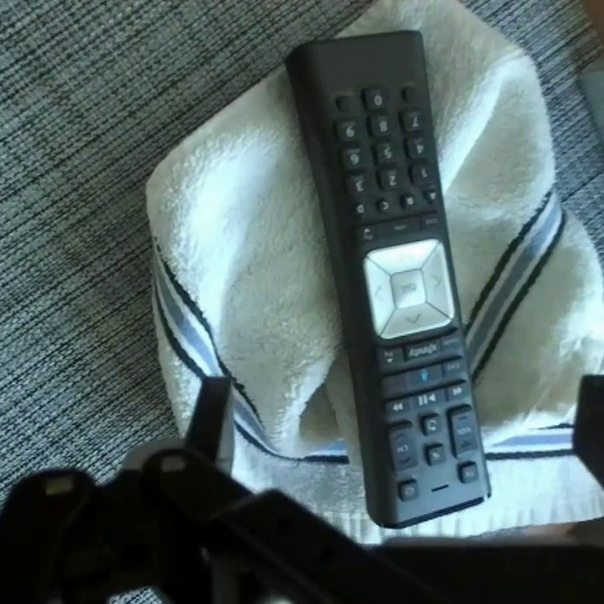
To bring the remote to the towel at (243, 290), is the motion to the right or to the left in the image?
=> Left.
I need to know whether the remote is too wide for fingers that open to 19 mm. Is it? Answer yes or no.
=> Yes.
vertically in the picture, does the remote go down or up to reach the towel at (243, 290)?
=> Down.
